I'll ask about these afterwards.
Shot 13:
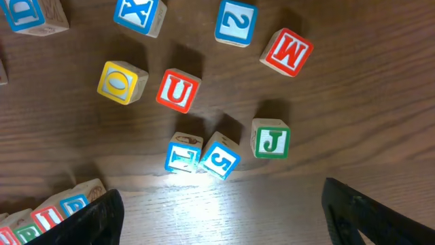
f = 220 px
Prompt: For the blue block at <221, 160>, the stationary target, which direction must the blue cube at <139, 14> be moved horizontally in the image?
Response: Right

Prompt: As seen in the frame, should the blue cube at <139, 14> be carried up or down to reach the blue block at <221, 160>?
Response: Down

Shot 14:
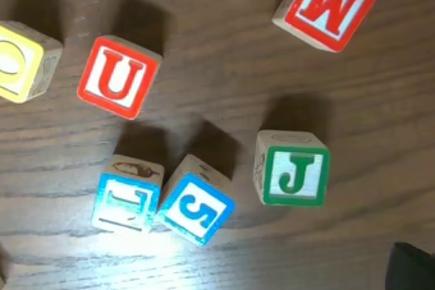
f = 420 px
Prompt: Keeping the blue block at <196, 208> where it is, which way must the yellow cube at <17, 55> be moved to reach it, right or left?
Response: Right

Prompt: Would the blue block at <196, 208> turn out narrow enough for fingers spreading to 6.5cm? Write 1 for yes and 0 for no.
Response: 1

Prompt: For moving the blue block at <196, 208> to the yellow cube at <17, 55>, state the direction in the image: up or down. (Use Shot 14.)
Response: Up

